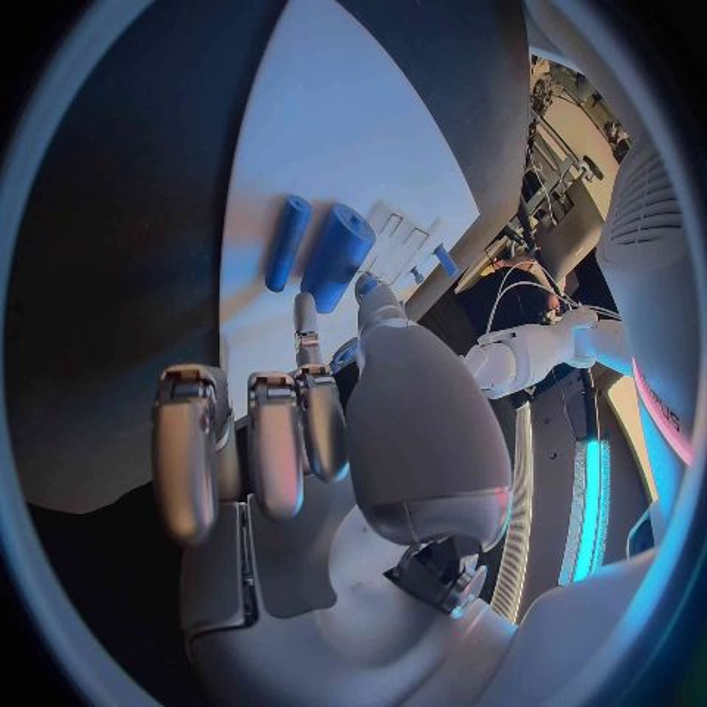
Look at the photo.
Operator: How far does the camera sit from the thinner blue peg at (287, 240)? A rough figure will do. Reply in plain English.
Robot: Seen from the camera, the thinner blue peg at (287, 240) lies at a depth of 10 centimetres.
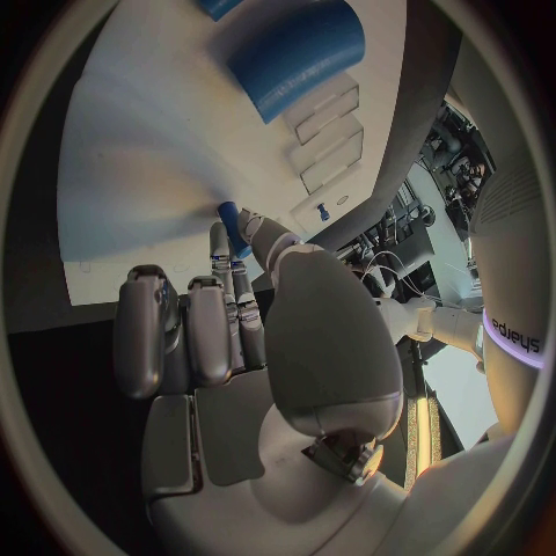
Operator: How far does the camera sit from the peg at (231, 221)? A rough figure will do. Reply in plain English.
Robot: Seen from the camera, the peg at (231, 221) lies at a depth of 13 centimetres.
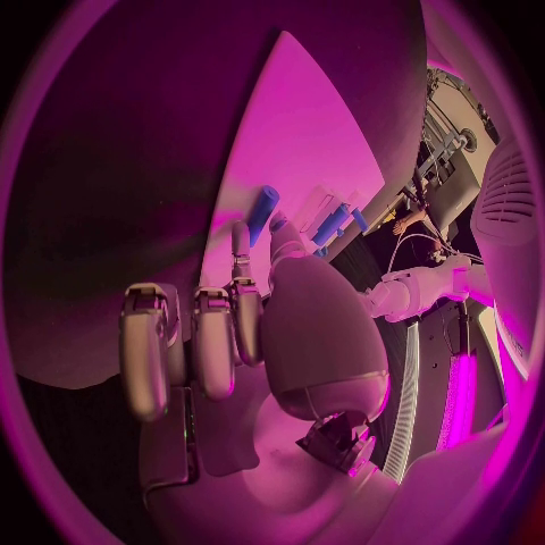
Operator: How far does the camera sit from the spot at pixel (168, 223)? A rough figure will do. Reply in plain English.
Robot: Seen from the camera, the spot at pixel (168, 223) lies at a depth of 9 centimetres.
